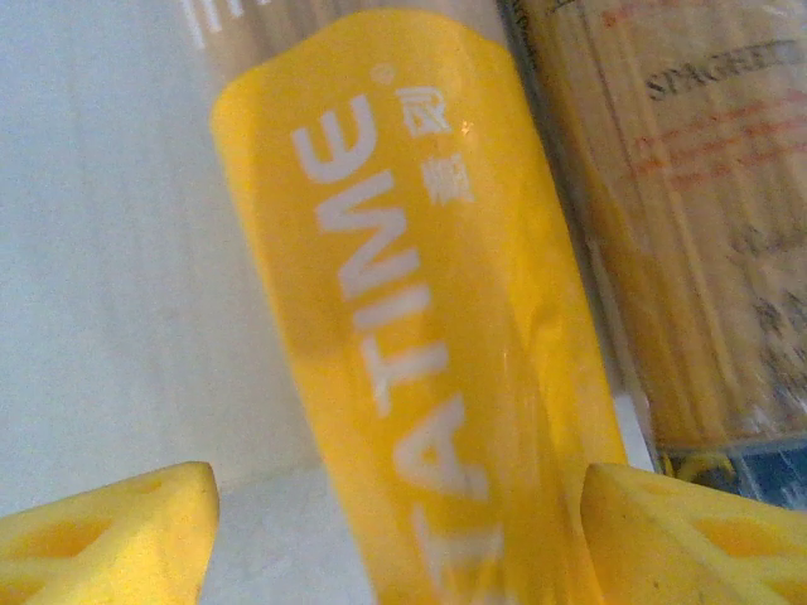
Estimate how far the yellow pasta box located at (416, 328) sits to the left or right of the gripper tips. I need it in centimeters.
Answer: right: 0.3 centimeters
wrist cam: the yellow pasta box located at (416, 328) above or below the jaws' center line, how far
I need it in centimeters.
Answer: up: 3.1 centimeters
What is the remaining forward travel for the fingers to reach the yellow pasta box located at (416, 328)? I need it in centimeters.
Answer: approximately 0.7 centimeters
